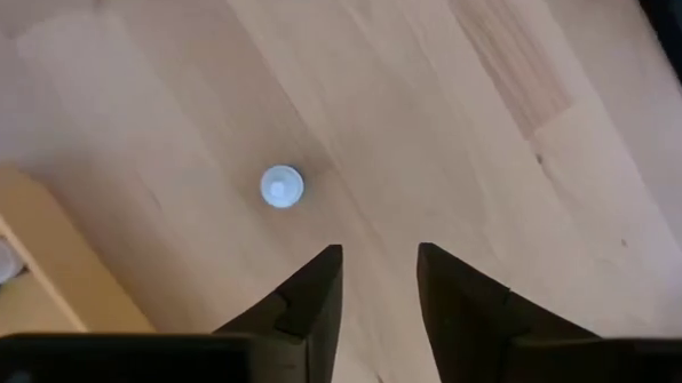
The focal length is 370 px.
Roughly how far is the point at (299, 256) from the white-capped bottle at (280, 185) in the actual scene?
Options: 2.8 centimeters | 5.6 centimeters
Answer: 5.6 centimeters
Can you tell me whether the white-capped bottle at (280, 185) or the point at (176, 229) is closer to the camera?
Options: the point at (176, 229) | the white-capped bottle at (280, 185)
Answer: the white-capped bottle at (280, 185)
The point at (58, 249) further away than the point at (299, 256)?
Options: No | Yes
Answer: No
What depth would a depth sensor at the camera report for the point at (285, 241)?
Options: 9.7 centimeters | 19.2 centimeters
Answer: 19.2 centimeters
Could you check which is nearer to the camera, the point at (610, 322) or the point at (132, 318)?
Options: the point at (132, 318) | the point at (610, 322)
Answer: the point at (132, 318)
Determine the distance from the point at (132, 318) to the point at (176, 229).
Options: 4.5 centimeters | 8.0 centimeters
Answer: 4.5 centimeters
